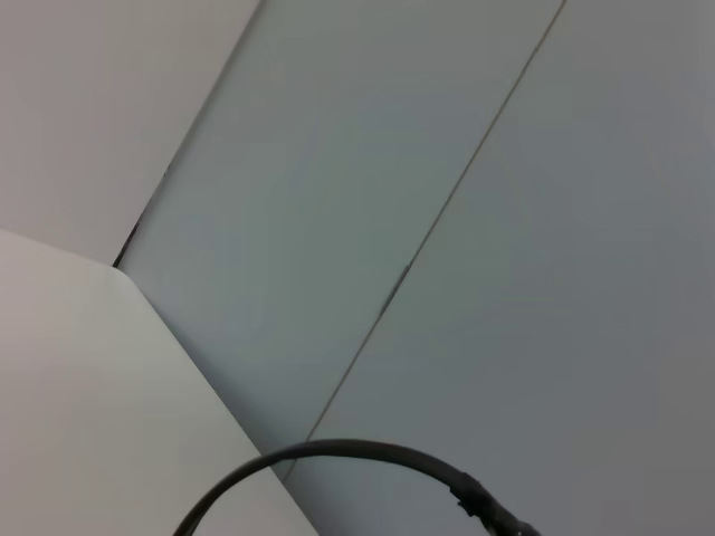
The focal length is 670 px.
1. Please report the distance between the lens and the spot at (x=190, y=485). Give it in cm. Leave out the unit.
46.8
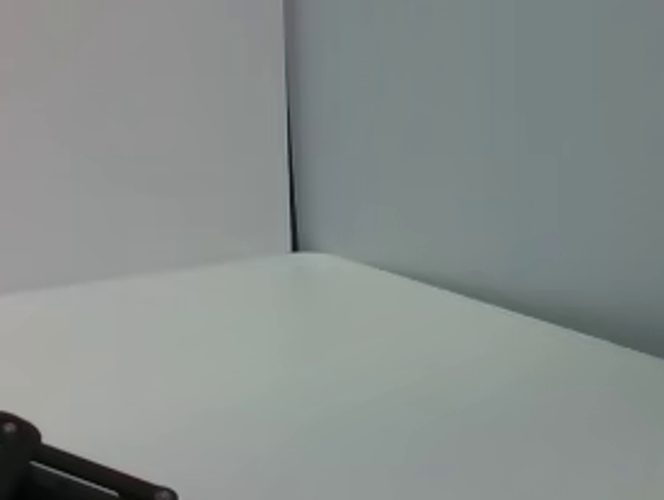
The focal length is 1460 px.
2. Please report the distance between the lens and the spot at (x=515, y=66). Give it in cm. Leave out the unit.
74.8
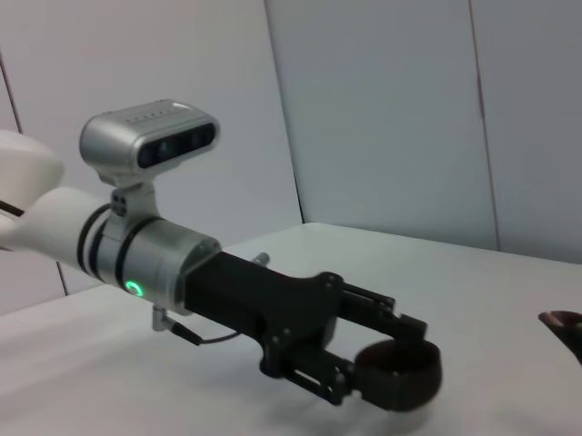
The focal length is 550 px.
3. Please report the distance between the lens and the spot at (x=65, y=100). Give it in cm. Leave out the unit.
74.0
